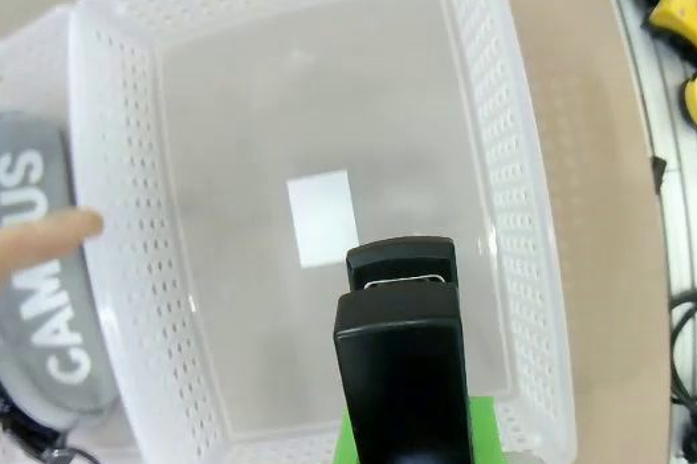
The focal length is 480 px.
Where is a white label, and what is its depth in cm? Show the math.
Position in the image: (321, 198)
Endpoints: (316, 176), (331, 262)
Size in the image = √((331 - 316)² + (262 - 176)²) = 87 px
Physical size ≈ 5.1 cm
Distance from the camera = focal length · physical size / size in the image = 480 · 5.1 / 87 = 28.1 cm
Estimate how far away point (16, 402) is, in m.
0.205
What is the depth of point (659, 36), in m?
0.370
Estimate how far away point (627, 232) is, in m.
0.273
